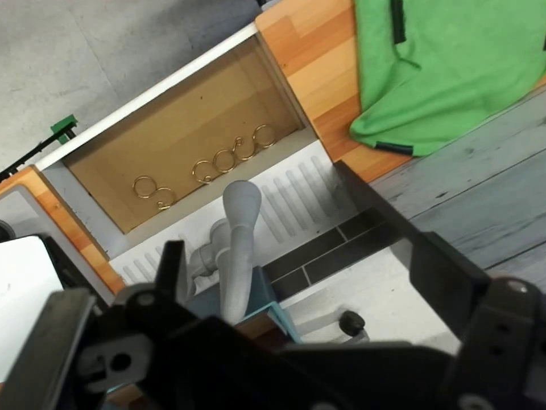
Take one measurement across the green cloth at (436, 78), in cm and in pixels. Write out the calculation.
Real size ≈ 21.0 cm
Opposite edges: (359, 78), (540, 78)
Size in pixels = 540 − 359 = 181 px
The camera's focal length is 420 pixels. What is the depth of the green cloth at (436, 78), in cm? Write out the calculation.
Distance = focal length × real size / size in pixels = 420 × 21.0 / 181 = 48.7 cm
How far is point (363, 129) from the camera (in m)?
0.49
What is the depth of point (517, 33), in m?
0.47
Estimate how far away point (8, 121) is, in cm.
106.8
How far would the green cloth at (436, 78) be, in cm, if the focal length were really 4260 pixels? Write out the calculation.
Distance = focal length × real size / size in pixels = 4260 × 21.0 / 181 = 494.3 cm
